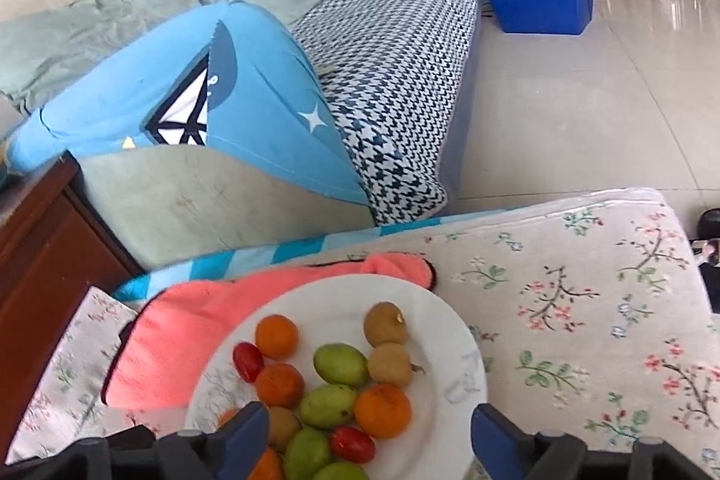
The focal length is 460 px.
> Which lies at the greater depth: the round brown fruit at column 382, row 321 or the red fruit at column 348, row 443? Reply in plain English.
Looking at the round brown fruit at column 382, row 321 and the red fruit at column 348, row 443, the one further back is the round brown fruit.
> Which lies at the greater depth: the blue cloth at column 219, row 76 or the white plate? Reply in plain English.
Looking at the blue cloth at column 219, row 76 and the white plate, the one further back is the blue cloth.
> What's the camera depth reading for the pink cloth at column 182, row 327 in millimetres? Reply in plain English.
Looking through the camera, the pink cloth at column 182, row 327 is about 363 mm away.
